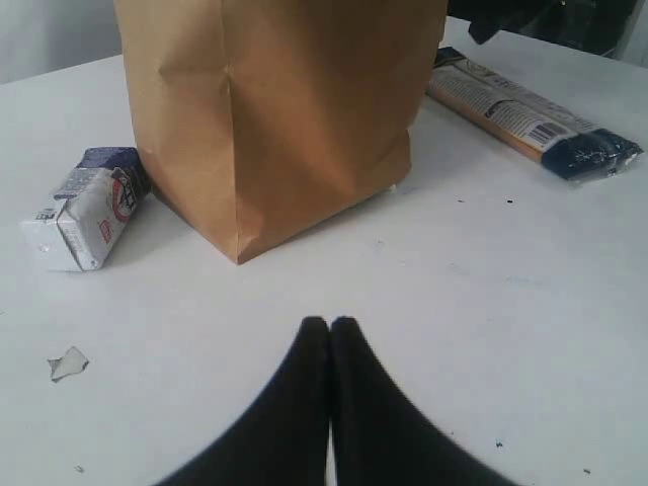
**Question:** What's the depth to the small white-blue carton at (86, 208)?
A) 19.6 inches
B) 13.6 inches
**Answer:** B)

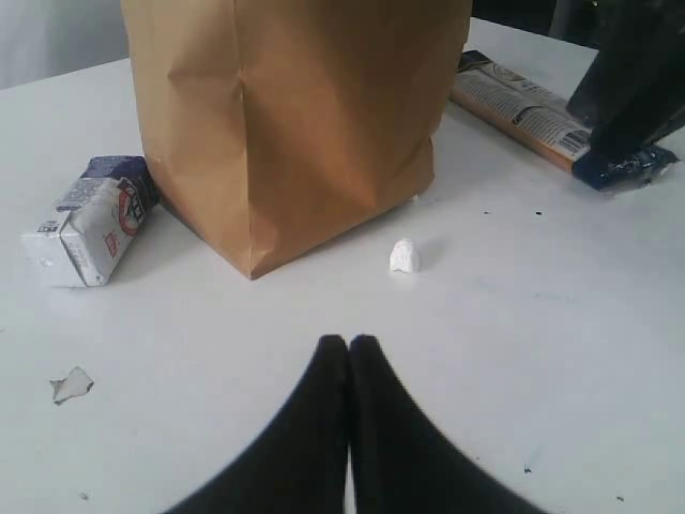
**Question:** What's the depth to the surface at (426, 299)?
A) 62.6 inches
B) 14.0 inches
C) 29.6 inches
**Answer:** B)

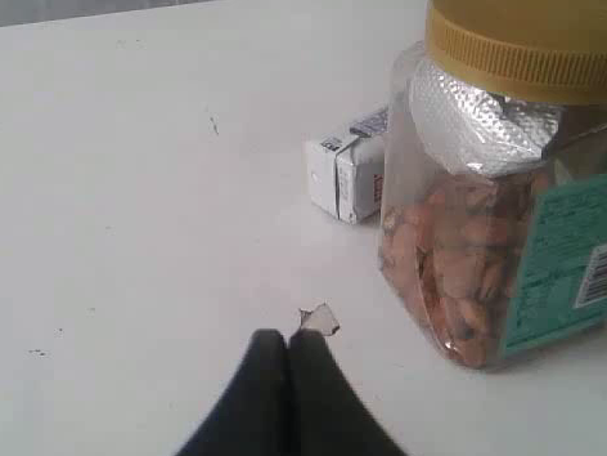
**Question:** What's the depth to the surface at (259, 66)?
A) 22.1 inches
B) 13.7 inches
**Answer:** A)

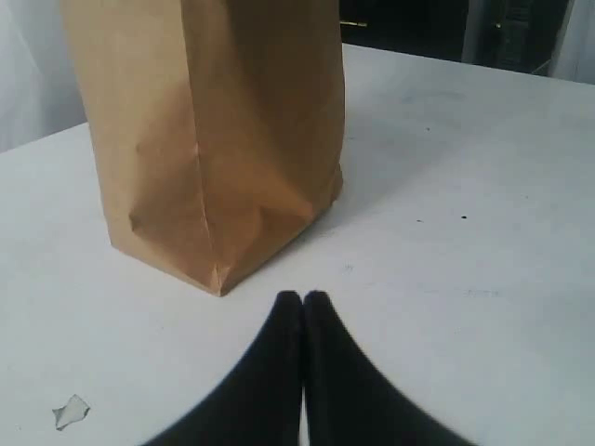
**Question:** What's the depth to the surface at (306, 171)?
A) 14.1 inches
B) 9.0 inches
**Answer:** A)

